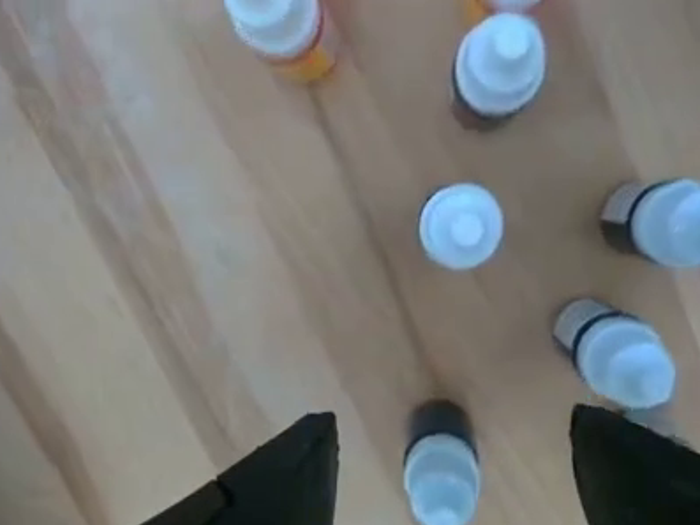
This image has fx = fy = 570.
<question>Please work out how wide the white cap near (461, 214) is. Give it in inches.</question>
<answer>0.6 inches</answer>
